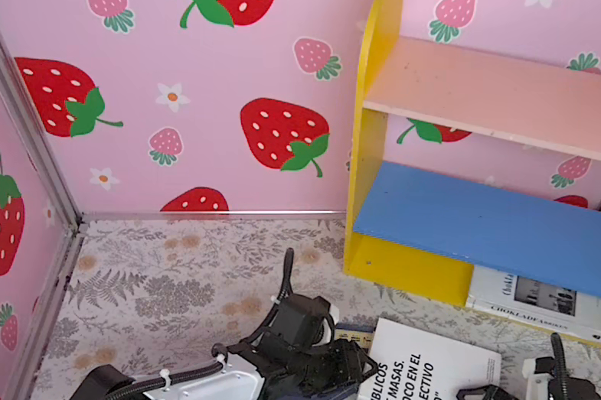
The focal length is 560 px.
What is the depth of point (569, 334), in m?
1.025
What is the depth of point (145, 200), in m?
1.253
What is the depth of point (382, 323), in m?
0.983
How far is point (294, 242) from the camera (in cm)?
119.6
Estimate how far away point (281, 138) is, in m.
1.137
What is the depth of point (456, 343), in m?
0.965
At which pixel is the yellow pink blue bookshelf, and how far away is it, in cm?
(420, 227), 103.8 cm
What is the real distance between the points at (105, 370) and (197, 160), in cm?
73.3
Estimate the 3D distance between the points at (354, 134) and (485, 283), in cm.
40.1
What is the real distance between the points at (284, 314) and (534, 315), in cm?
53.4
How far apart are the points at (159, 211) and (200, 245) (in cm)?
16.1
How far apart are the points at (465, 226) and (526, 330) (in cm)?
22.7
